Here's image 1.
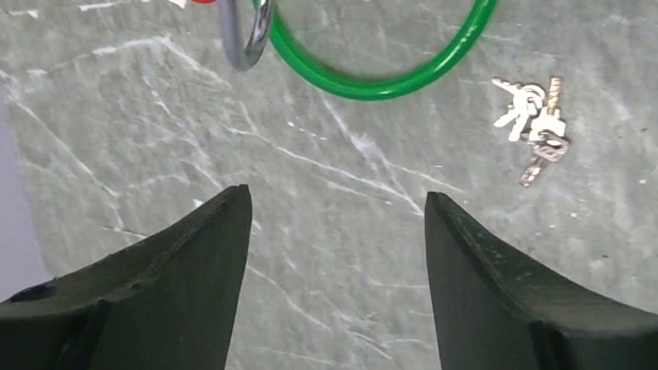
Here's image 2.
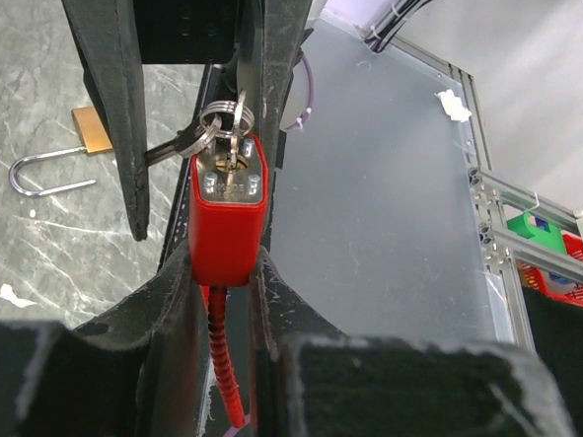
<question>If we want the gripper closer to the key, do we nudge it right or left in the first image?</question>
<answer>Right</answer>
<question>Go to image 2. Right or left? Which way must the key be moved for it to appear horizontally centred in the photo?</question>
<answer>Right</answer>
